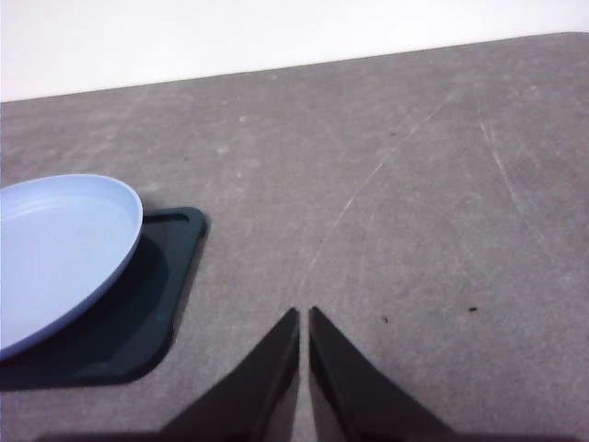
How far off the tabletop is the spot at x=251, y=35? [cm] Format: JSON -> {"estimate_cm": 5.4}
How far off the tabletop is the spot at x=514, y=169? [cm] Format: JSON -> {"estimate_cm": 0.0}
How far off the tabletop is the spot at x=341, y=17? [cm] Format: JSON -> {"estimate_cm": 6.4}
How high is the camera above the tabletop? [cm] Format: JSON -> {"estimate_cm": 20.3}
